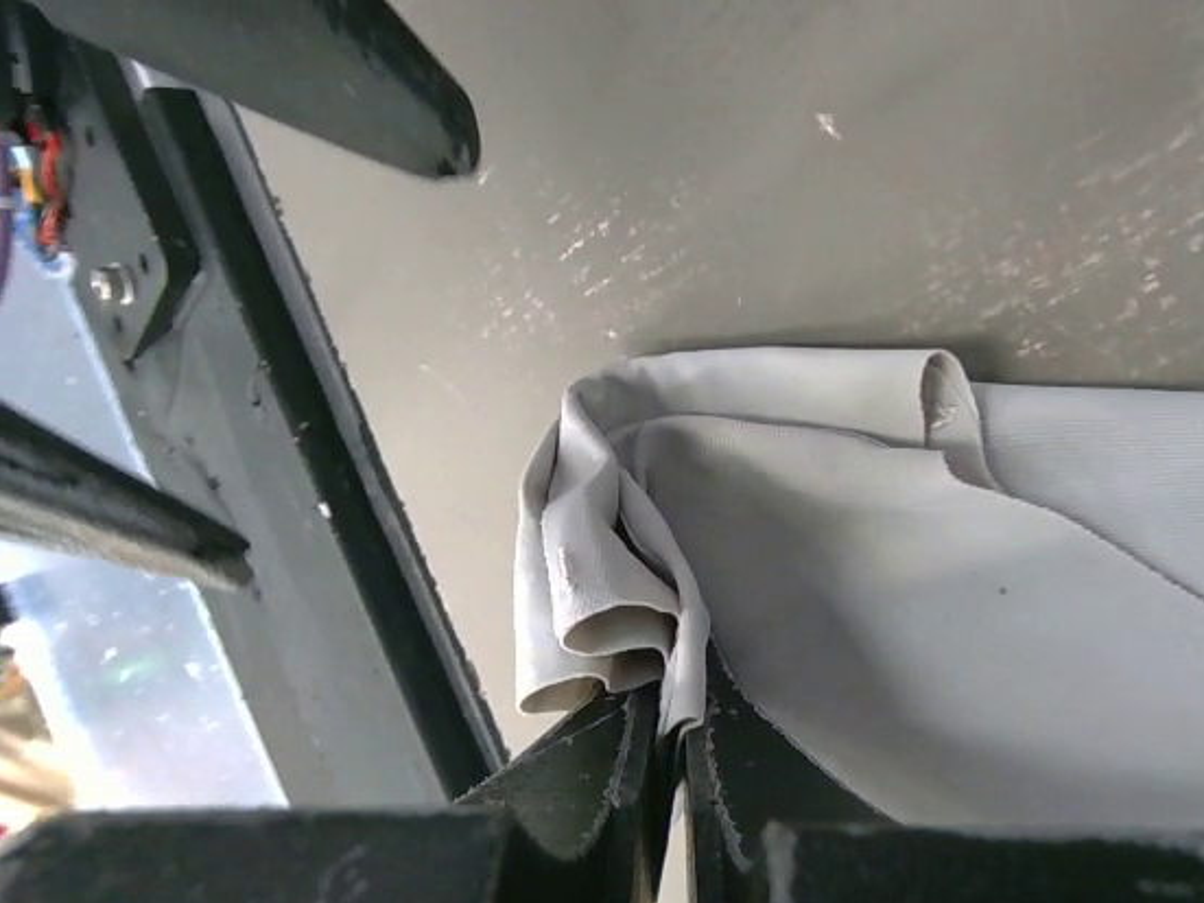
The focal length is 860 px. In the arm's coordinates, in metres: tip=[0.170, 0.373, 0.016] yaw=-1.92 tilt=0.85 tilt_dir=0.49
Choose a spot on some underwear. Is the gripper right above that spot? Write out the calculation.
Underwear: pixel (1006, 591)
Spot straight below the gripper: (696, 636)
Offset right in the picture ≈ 0.054 m
Offset up in the picture ≈ 0.025 m
Picture right, in the arm's axes = (cos(yaw), sin(yaw)) = (cos(-1.92), sin(-1.92)) = (-0.342, -0.940)
Picture up, in the arm's axes = (-sin(yaw), cos(yaw)) = (0.940, -0.342)
Move = offset right × picture right + offset up × picture up = 0.054 × (-0.342, -0.940) + 0.025 × (0.940, -0.342) = (0.005, -0.059) m
Goal = tip + move = (0.170, 0.373) + (0.005, -0.059) = (0.175, 0.314) m
Distance to move = √(0.005² + (-0.059)²) = 0.059 m
Lined up (within 0.02 m)? 0.059 ≥ 0.02, so no
